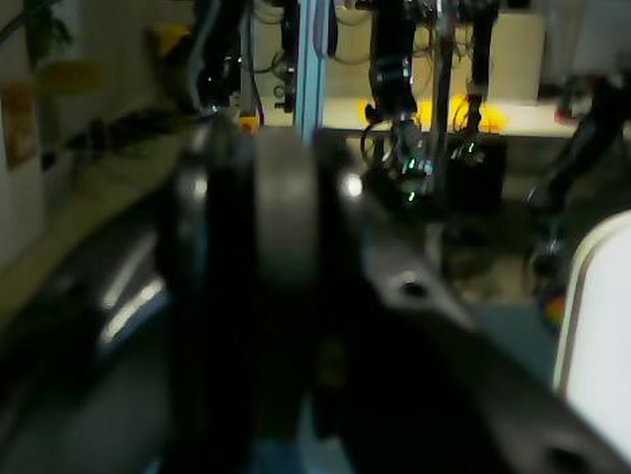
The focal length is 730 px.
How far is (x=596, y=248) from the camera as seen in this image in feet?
2.134

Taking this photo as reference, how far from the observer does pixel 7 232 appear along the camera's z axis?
3234 millimetres

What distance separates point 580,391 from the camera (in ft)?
2.276

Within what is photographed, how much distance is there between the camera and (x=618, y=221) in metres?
0.652

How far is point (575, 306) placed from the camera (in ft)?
2.198

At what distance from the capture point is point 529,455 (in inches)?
2.48

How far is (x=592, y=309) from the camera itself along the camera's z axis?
0.666m
